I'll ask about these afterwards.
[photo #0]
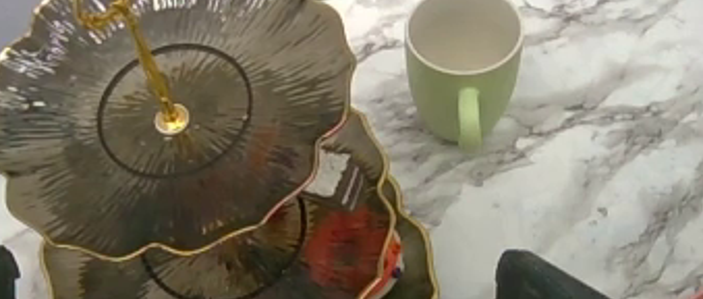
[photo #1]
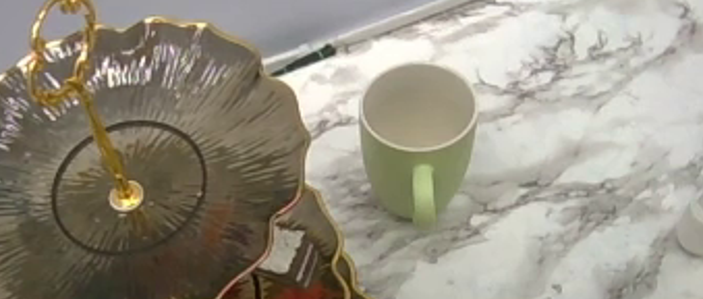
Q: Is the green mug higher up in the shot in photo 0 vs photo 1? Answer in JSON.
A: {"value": "yes"}
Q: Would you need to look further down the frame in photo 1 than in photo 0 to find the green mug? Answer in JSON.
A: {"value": "yes"}
